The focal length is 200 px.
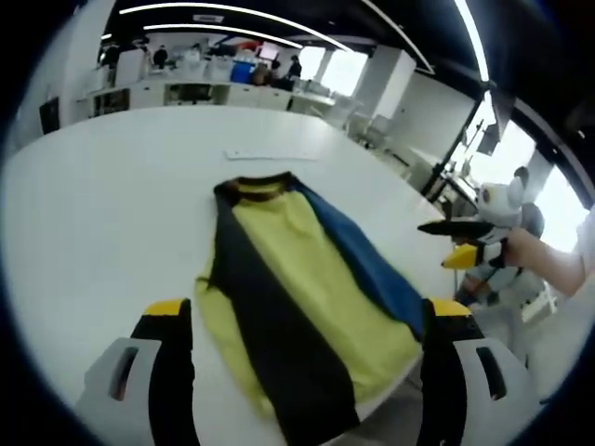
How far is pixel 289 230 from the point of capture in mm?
335

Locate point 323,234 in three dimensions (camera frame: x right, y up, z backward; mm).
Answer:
(32, -30, -351)

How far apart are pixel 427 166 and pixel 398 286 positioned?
216.6 cm

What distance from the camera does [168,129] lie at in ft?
1.623

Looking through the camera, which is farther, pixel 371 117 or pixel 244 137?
pixel 371 117

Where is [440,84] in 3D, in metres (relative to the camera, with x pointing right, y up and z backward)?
(3.353, 3.323, -3.169)

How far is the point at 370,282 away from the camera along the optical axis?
289mm

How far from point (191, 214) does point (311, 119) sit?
1.064 metres

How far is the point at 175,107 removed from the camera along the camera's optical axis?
0.678 metres

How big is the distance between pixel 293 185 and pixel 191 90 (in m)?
3.174

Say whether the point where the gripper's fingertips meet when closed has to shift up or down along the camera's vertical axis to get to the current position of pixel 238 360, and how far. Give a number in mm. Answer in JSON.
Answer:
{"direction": "down", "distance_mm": 102}

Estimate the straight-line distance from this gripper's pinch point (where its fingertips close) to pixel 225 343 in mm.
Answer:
129

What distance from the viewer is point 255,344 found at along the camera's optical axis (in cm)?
17.8

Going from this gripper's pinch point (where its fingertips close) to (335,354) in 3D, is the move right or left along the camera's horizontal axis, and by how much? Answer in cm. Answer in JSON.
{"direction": "right", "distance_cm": 3.8}

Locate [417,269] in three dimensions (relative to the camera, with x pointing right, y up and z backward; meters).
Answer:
(0.250, -0.116, -0.377)

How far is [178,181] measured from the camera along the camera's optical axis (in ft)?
1.114

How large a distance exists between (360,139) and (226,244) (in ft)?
12.631

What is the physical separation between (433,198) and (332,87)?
5.946m

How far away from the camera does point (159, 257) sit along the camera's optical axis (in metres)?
0.215

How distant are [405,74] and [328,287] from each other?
5.015m

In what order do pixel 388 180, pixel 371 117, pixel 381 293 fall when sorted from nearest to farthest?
pixel 381 293 → pixel 388 180 → pixel 371 117

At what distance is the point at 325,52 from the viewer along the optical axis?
540.2cm

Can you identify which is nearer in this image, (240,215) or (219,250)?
(219,250)

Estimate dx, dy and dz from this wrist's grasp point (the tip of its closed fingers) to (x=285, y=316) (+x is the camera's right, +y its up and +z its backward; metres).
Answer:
(-0.020, -0.066, -0.088)

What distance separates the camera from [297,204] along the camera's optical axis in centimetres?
38.3

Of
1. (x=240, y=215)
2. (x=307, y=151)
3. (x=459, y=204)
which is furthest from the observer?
(x=459, y=204)

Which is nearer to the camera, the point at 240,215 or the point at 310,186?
the point at 240,215
